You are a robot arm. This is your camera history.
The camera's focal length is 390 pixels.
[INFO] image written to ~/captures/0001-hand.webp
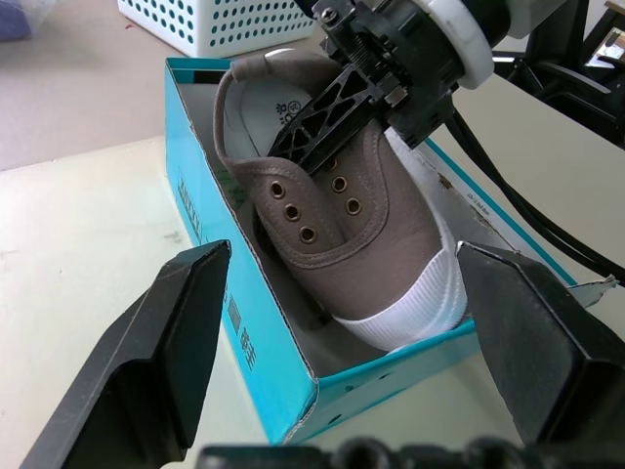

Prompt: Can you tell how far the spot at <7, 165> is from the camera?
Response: approx. 26.1 cm

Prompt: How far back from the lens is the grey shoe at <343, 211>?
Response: approx. 17.2 cm

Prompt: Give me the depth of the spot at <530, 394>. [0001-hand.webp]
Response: approx. 7.1 cm

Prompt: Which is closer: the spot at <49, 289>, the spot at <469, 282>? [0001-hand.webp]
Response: the spot at <469, 282>

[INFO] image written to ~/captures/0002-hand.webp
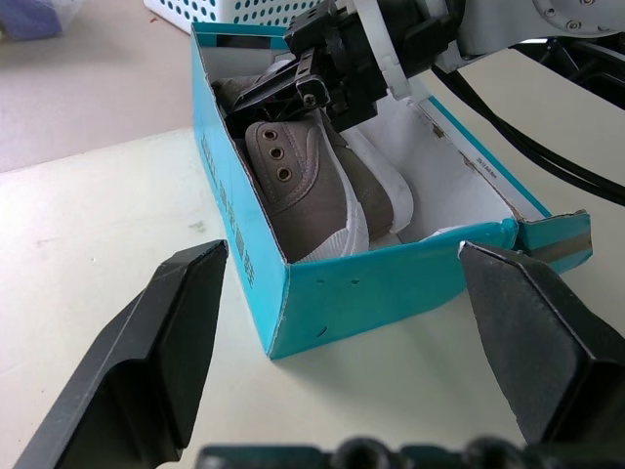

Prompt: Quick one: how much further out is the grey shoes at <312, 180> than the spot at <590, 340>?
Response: approx. 14.3 cm

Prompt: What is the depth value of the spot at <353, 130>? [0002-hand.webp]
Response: approx. 24.3 cm

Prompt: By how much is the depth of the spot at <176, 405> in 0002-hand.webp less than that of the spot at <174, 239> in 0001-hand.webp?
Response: 17.8 cm

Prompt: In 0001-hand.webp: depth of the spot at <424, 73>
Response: approx. 14.7 cm

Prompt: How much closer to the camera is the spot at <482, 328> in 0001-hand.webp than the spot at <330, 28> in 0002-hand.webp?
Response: 8.5 cm

